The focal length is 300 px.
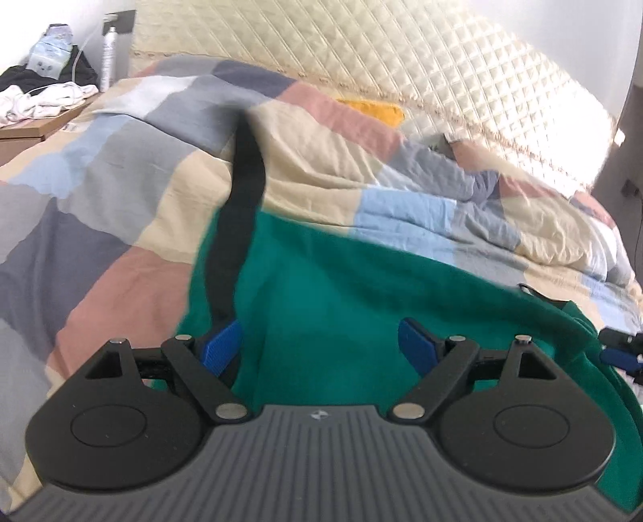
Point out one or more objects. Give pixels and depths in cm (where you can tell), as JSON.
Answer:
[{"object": "green garment", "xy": [346, 289]}, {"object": "patchwork quilt", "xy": [121, 169], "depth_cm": 34.8}, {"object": "dark strip", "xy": [241, 193]}]

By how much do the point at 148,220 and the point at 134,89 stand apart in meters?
0.389

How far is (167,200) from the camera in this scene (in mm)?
338

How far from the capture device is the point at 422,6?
0.584 meters

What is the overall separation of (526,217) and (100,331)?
2.404 ft

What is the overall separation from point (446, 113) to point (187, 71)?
0.702 metres

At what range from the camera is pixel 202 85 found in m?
0.490

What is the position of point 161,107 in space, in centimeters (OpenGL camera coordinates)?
(-29.1, 26.4, -44.5)

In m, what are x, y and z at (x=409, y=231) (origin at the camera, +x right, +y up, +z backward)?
(0.131, 0.032, -0.436)

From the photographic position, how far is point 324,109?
1.706 feet

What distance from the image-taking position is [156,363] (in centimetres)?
8.4

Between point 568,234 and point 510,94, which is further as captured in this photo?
point 510,94

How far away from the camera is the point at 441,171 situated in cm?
47.6

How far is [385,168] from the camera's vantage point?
48.1 centimetres

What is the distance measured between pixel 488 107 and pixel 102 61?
1278mm

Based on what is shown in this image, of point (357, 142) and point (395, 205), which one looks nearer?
point (395, 205)

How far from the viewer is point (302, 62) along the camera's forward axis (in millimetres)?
690

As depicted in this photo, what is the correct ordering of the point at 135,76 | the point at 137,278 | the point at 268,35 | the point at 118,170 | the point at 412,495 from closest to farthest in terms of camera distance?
the point at 412,495 → the point at 137,278 → the point at 118,170 → the point at 135,76 → the point at 268,35
